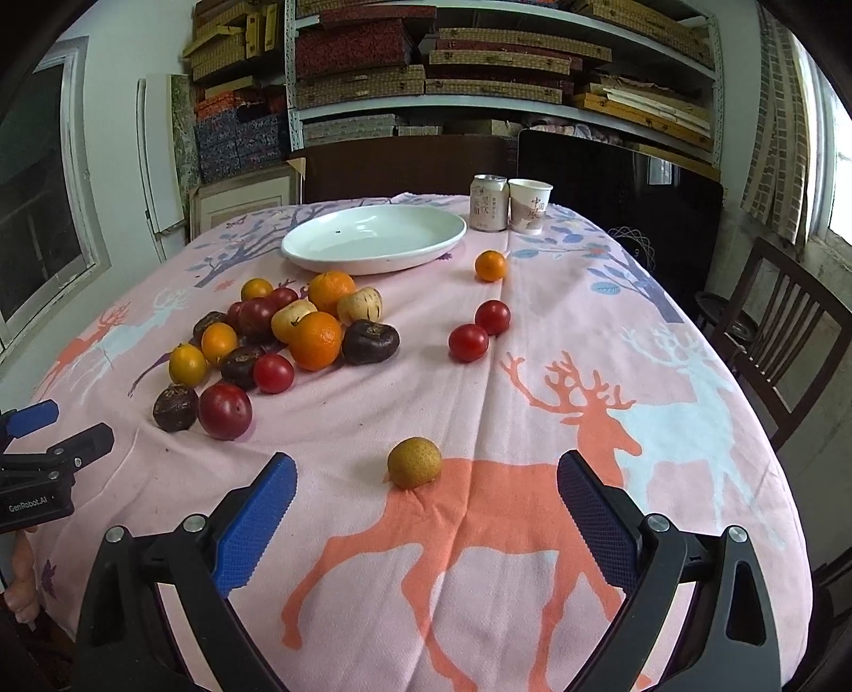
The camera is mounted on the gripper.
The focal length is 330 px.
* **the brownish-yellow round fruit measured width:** 1.2 inches
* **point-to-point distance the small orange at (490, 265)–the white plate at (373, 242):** 7.8 inches
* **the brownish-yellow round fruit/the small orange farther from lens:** the small orange
